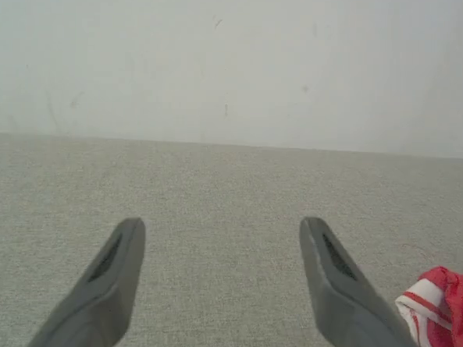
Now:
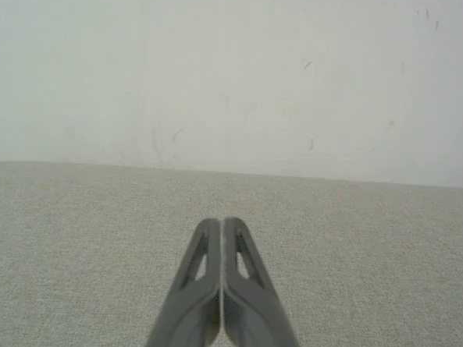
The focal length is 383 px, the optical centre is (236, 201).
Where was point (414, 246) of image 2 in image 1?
[325, 208]
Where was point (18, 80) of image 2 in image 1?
out of view
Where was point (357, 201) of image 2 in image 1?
[269, 165]
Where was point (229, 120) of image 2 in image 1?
[135, 83]
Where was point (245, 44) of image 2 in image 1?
out of view
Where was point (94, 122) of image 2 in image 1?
out of view
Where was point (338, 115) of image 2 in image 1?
[252, 79]
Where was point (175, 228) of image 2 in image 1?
[60, 199]
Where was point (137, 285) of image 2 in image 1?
[5, 266]
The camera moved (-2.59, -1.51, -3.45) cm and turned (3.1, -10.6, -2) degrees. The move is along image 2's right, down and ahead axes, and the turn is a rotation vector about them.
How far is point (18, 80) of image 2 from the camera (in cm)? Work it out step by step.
Same point in image 1: out of view, so can't triangulate
Estimated depth: about 61.0 cm
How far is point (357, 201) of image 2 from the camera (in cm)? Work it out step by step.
Same point in image 1: (269, 165)
Lens distortion: small
Corrected for the turn = (269, 165) rotated by (-3.1, 10.6, 2) degrees = (343, 187)
Parallax in x = 343 - 357 = -14 px
Pixels from centre = 343 - 236 = 107 px
Depth = (focal length * move right - pixels from centre * move ahead) / parallax = (383 * (-2.59) - 107 * (-3.45)) / (-14) = (-991.97 - (-369.15)) / (-14) = -622.82 / (-14) = 44.5 cm
